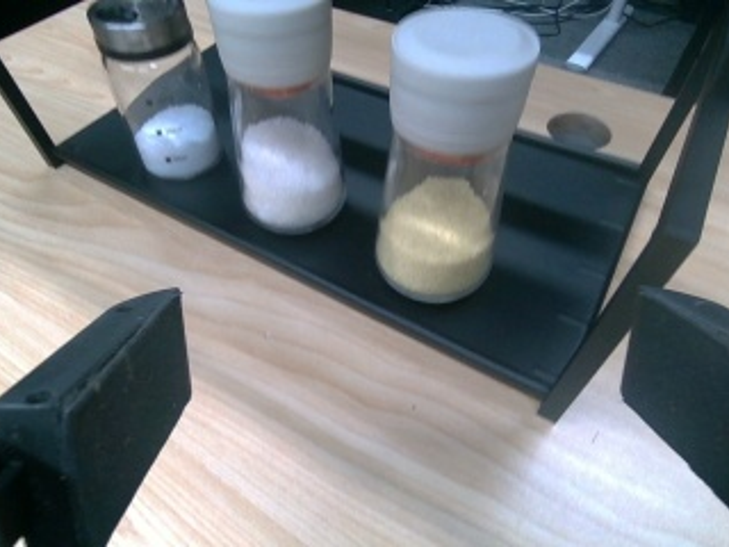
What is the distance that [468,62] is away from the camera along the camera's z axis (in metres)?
0.174

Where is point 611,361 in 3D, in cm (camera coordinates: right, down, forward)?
(12.8, 4.5, 25.7)

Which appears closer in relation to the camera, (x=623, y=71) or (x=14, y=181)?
(x=14, y=181)

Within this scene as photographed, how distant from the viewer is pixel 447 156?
0.655 ft

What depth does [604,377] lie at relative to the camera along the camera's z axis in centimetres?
25.1

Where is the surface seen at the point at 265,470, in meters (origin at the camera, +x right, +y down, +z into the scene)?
(-0.045, 0.089, 0.221)

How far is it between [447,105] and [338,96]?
0.770 ft

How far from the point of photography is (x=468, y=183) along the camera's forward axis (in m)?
0.212

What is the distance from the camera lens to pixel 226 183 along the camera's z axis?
1.077 ft

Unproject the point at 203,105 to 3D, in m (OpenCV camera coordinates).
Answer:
(-0.102, -0.106, 0.312)

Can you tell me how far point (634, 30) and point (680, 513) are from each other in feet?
6.830

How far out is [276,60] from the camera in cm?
21.5

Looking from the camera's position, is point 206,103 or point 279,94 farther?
point 206,103

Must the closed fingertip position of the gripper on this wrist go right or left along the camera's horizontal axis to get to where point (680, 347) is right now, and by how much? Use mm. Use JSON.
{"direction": "right", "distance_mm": 44}

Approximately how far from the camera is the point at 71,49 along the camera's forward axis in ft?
1.520

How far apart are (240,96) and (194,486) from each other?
182mm

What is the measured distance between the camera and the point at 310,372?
252 millimetres

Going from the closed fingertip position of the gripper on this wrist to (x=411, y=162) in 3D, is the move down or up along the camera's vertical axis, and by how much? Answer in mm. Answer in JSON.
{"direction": "up", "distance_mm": 56}

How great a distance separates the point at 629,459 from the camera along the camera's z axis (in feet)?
0.738

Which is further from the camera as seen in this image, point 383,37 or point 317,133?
point 383,37

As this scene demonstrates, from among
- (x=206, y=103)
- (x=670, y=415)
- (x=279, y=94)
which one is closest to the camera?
(x=670, y=415)

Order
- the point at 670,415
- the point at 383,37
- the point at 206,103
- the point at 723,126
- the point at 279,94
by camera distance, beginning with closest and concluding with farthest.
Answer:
the point at 670,415 → the point at 723,126 → the point at 279,94 → the point at 206,103 → the point at 383,37

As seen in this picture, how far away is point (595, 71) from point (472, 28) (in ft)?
5.687

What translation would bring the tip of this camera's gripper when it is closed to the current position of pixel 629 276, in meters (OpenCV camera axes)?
(0.075, -0.008, 0.042)

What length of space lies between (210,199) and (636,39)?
1.977m

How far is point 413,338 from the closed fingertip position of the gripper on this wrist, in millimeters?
154

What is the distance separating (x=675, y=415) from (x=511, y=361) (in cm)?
16.6
